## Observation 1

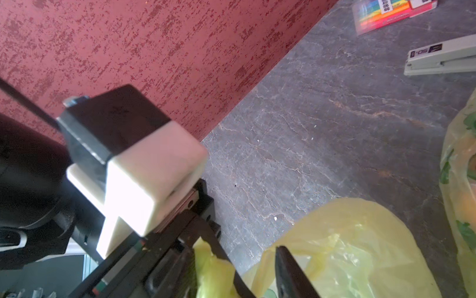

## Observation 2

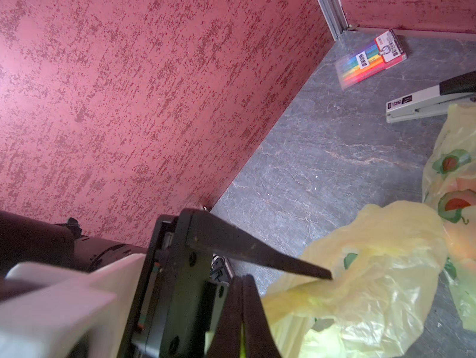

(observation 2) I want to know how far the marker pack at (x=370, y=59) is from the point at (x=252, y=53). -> 11.7 inches
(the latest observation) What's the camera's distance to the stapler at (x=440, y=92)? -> 13.5 inches
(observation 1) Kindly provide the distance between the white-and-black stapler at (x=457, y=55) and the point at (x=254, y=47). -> 16.5 inches
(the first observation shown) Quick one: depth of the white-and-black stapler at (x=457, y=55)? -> 13.0 inches
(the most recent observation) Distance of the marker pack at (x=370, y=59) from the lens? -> 19.3 inches
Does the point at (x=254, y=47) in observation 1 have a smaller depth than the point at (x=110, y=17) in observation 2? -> no
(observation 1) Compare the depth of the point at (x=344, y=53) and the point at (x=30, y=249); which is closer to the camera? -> the point at (x=30, y=249)
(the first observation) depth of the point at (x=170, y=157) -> 2.8 inches
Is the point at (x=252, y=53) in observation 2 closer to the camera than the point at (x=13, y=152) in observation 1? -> no
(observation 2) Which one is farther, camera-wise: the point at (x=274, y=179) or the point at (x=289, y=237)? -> the point at (x=274, y=179)
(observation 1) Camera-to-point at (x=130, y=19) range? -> 16.4 inches
